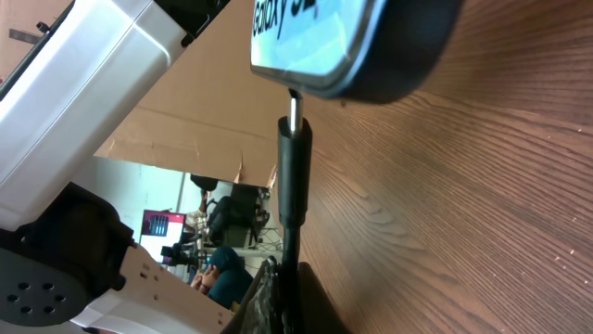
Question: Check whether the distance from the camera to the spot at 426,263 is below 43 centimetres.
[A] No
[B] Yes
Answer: [B] Yes

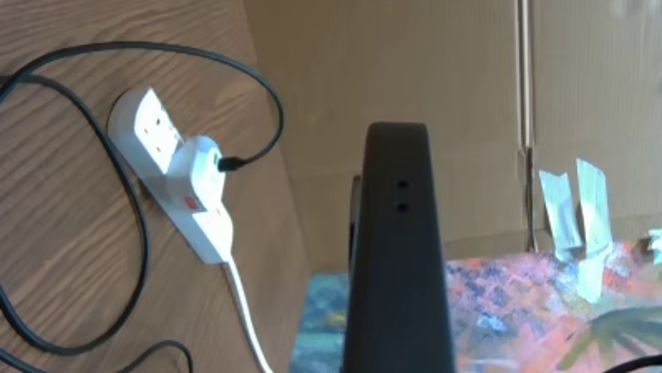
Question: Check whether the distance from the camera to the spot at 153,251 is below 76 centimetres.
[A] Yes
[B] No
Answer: [A] Yes

